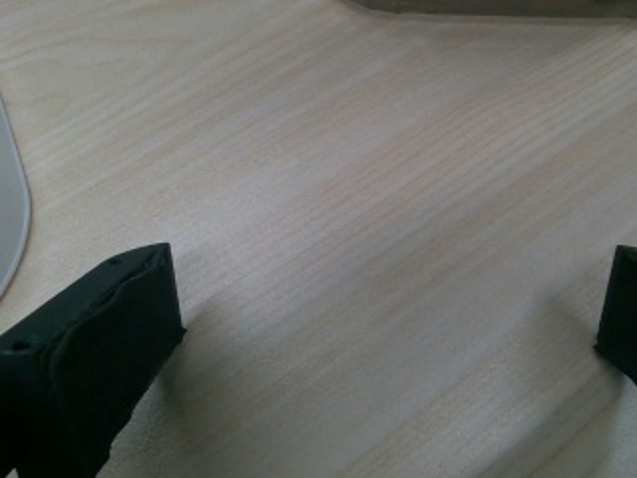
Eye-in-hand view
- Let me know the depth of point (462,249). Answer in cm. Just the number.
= 10.7
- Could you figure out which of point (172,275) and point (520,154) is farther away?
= point (520,154)
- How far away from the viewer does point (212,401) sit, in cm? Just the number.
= 9.7
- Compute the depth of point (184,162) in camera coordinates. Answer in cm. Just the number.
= 12.5
